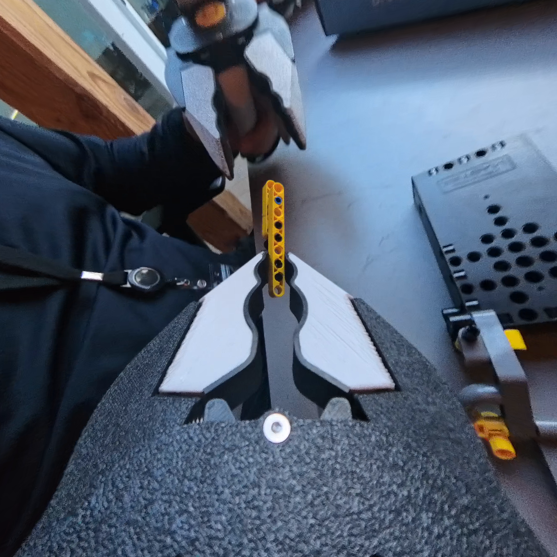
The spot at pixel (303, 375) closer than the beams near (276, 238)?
Yes.
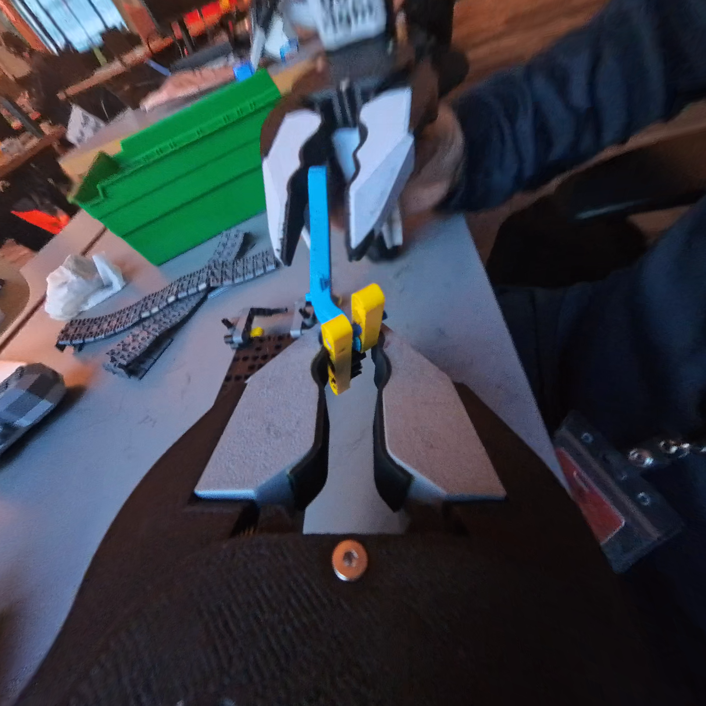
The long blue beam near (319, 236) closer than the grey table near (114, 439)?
Yes.
